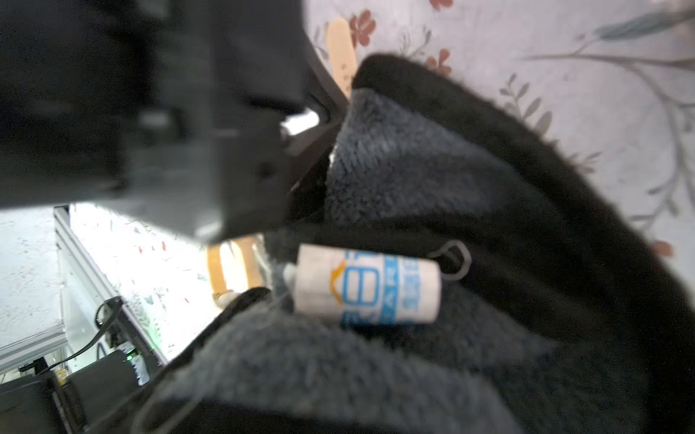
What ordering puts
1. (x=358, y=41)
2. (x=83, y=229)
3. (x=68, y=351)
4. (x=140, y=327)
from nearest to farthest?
(x=358, y=41) < (x=140, y=327) < (x=83, y=229) < (x=68, y=351)

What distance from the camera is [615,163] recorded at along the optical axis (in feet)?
0.300

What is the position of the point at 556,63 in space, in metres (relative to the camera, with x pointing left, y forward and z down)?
(-0.083, 0.095, -0.054)

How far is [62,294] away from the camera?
1.586 ft

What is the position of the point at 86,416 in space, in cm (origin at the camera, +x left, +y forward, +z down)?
(28.3, 26.6, 20.9)

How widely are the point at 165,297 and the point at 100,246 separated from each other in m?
0.171

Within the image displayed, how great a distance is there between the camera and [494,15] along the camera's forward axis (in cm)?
10.2

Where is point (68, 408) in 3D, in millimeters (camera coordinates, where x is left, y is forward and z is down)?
(295, 260, 195)

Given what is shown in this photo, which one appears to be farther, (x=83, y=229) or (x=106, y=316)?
(x=83, y=229)

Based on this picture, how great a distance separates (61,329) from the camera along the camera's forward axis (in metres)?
0.524

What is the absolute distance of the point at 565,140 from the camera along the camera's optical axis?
0.319ft

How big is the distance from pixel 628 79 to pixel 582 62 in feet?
0.050

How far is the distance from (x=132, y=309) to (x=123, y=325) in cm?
2.5

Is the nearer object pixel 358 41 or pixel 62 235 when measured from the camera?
pixel 358 41

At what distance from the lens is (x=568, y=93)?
0.095 m

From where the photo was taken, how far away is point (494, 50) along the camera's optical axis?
0.104 m

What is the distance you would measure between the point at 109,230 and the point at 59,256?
0.845ft

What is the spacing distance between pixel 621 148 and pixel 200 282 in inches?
11.93

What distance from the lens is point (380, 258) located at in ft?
0.204

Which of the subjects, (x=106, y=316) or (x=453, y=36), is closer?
(x=453, y=36)

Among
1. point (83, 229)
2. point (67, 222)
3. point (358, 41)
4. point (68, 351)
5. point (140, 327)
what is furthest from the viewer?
point (68, 351)

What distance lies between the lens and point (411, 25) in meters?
0.117
